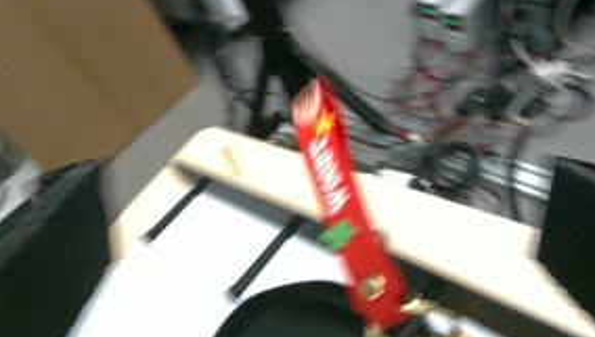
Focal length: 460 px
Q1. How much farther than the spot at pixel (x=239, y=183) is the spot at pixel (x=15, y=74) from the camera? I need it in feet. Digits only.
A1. 3.3

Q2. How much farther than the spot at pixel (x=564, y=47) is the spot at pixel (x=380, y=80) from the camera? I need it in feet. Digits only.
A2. 0.8

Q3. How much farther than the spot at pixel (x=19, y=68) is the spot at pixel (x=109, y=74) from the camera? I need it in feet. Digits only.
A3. 0.8

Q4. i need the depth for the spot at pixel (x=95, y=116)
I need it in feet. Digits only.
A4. 5.8

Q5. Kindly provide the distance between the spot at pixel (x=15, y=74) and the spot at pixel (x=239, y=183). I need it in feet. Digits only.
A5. 4.6

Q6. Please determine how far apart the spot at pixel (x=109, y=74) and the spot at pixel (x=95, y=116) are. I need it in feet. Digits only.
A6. 0.6

